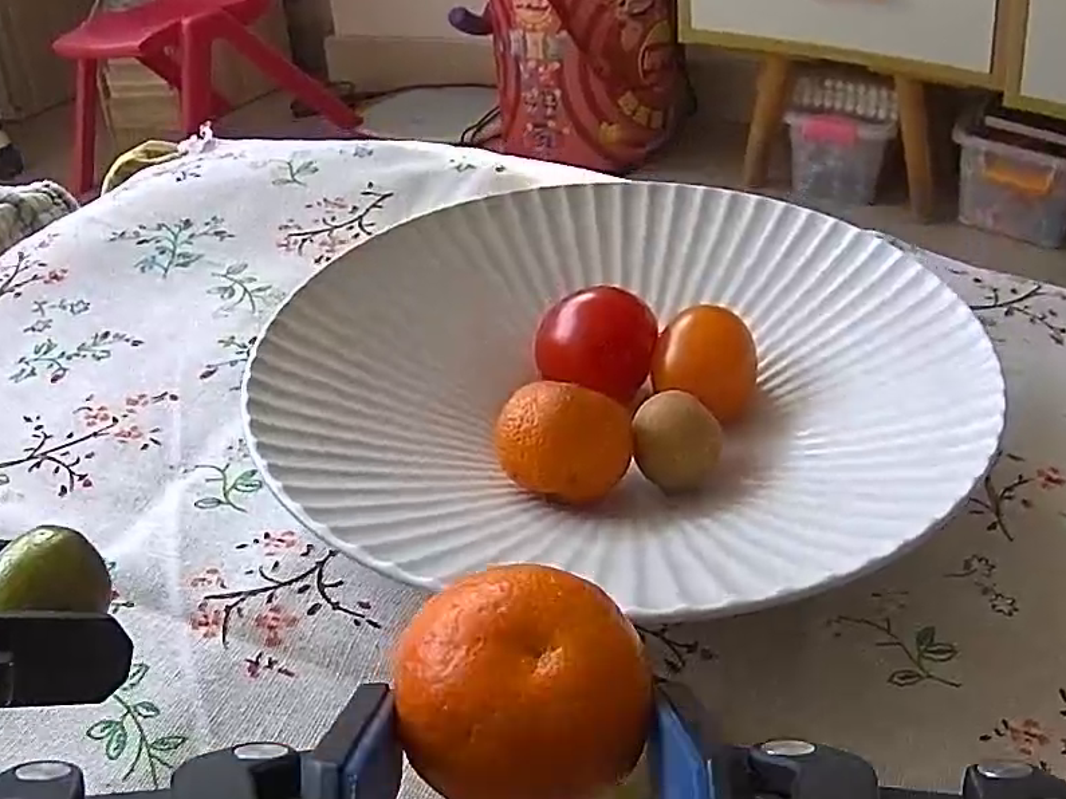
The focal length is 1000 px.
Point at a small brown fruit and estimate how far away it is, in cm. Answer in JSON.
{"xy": [675, 431], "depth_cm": 26.4}
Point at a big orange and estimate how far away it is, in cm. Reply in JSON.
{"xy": [518, 673], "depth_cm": 12.7}
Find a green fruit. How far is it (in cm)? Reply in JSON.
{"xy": [48, 570], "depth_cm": 18.0}
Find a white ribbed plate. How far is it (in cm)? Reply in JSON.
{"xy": [384, 370], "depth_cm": 29.5}
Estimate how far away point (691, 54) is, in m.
1.24
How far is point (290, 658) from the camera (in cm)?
24.0
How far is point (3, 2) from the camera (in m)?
1.66
